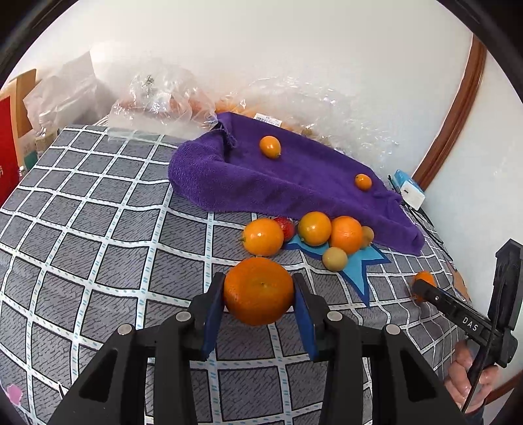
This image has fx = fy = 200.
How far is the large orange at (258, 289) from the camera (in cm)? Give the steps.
Real span ≈ 3.7 cm
Endpoints: (233, 315), (282, 266)
Span in pixels = √((282 - 233)² + (315 - 266)²) = 69 px
Distance from the camera = focal length · real span / span in pixels = 200 · 3.7 / 69 = 10.7 cm
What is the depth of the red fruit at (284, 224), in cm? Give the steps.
Real span ≈ 2.2 cm
Endpoints: (280, 216), (291, 238)
Span in pixels = √((291 - 280)² + (238 - 216)²) = 25 px
Distance from the camera = focal length · real span / span in pixels = 200 · 2.2 / 25 = 17.6 cm
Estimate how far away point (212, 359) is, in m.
0.09
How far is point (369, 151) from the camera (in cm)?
45.1
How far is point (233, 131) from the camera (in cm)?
30.2
